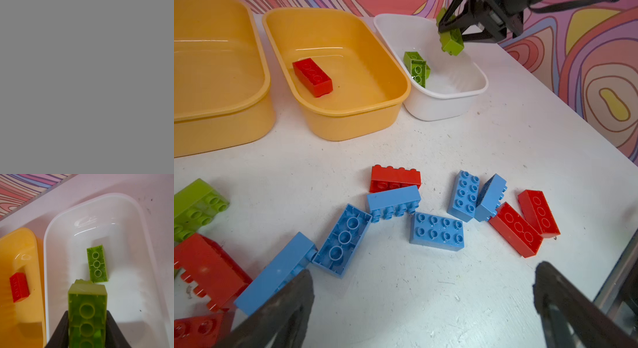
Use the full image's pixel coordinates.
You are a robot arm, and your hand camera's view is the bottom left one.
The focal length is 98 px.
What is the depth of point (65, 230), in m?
0.204
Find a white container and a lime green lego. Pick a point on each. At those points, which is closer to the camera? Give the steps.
White container: pixel (47, 246), depth ~ 17.9 cm
Lime green lego: pixel (87, 306), depth ~ 7.8 cm
Depths: 7.8 < 17.9
Closer to the camera: lime green lego
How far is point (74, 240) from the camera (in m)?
0.225
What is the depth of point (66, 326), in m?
0.074
